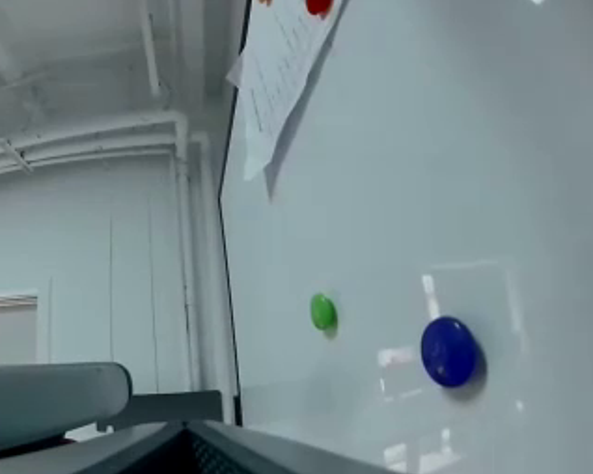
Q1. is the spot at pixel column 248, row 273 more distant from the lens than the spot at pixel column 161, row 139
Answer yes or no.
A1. no

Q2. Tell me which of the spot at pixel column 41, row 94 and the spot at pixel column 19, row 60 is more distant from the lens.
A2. I think the spot at pixel column 41, row 94.

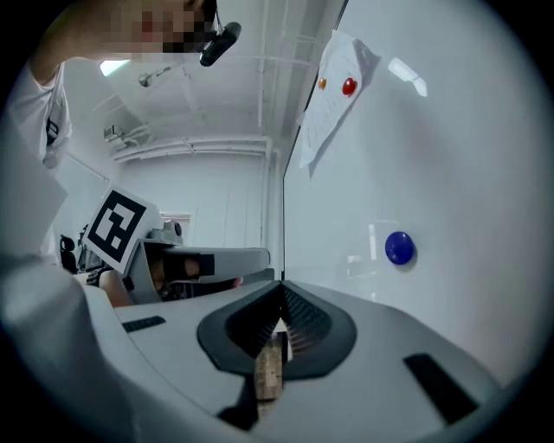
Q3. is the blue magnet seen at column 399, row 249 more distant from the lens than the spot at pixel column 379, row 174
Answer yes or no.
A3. no

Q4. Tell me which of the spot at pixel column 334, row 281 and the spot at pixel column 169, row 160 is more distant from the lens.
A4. I think the spot at pixel column 169, row 160.

